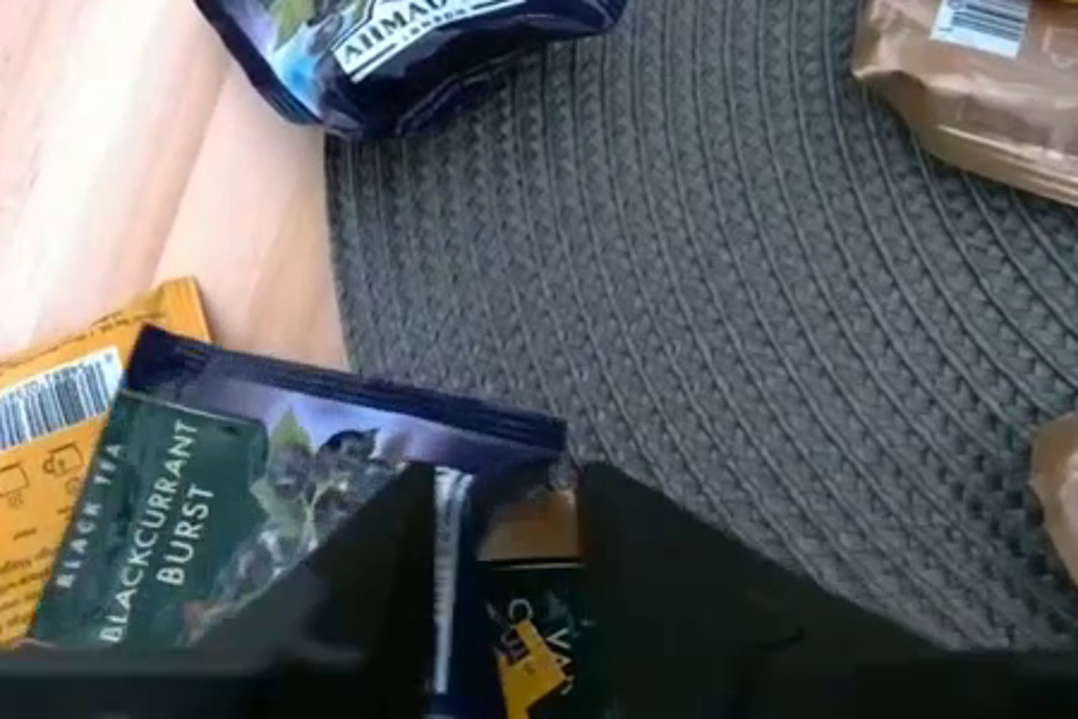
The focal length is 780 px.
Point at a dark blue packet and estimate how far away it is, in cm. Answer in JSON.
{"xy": [372, 20], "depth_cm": 12.8}
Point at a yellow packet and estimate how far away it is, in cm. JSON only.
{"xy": [15, 418], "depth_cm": 14.6}
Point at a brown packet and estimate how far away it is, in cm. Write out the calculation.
Position in the image: (1038, 87)
Endpoints: (1018, 185), (1055, 2)
Span in the image = sqrt((1055 - 1018)^2 + (185 - 2)^2) = 187 px
Real span ≈ 2.7 cm
Distance from the camera = focal length * real span / span in the image = 780 * 2.7 / 187 = 11.3 cm
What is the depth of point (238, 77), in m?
0.161
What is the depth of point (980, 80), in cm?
11.5
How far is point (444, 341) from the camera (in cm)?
14.0
